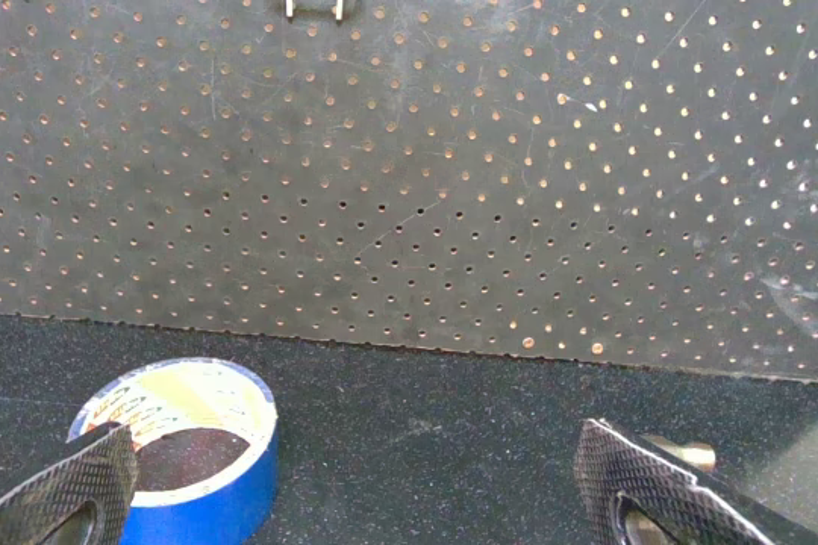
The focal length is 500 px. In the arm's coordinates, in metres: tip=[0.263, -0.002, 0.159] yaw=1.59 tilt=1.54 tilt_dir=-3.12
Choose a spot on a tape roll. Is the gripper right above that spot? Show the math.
Tape roll: at (194, 401)
Spot straight below the gripper: below the image
Offset right in the image ≈ -0.085 m
Offset up in the image ≈ 0.136 m
Image right, in the arm's axes = (cos(yaw), sin(yaw)) = (cos(1.59), sin(1.59)) = (-0.019, 1.000)
Image up, in the arm's axes = (-sin(yaw), cos(yaw)) = (-1.000, -0.019)
Move = offset right × image right + offset up × image up = -0.085 × (-0.019, 1.000) + 0.136 × (-1.000, -0.019) = (-0.134, -0.088) m
Target = tip + move = (0.263, -0.002) + (-0.134, -0.088) = (0.129, -0.090) m
Length of the move = √((-0.134)² + (-0.088)²) = 0.160 m
Lined up (within 0.02 m)? 0.160 ≥ 0.02, so no
